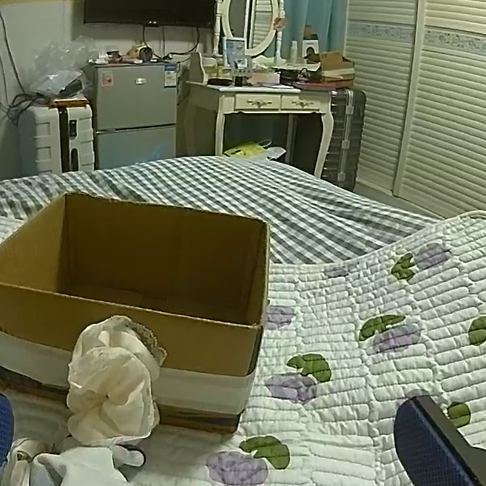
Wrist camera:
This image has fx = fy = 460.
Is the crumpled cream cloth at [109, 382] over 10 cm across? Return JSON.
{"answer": false}
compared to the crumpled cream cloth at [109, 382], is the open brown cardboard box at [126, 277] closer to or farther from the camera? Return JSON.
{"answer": "farther"}
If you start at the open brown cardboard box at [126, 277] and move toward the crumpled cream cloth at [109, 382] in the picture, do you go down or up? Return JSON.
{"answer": "down"}
